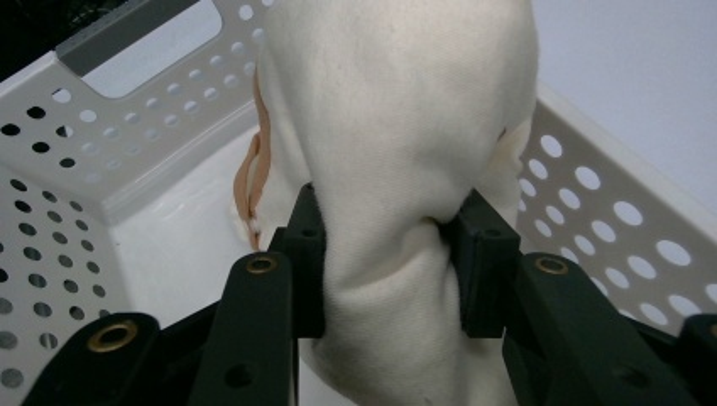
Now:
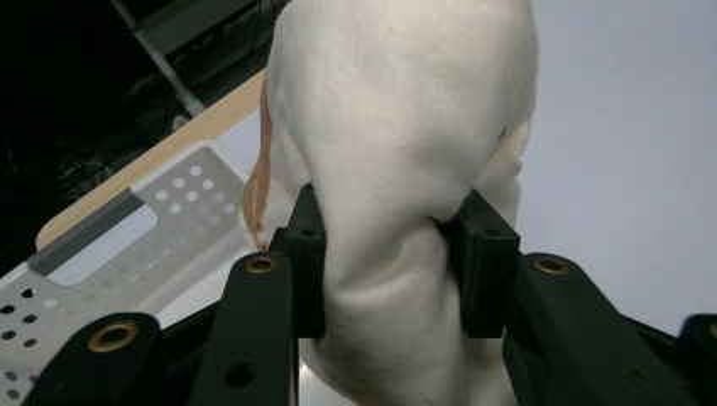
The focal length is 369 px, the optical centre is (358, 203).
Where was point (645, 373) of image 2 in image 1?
on the gripper
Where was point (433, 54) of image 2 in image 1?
moved
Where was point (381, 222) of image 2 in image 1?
moved
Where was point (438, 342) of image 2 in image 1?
moved
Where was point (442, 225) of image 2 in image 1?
on the gripper
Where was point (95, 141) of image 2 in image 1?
out of view
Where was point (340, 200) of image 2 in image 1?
moved
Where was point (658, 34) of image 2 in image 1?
out of view
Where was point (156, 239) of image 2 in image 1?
[217, 54]
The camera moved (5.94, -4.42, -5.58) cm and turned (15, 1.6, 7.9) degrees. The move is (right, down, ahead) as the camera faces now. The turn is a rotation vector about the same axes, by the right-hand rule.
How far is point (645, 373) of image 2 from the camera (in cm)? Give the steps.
Same point in image 1: it moves with the camera, so can't triangulate
Depth by eye ≈ 5.0 cm
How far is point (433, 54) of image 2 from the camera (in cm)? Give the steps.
Same point in image 1: it moved, so can't triangulate
Depth by eye ≈ 6.9 cm
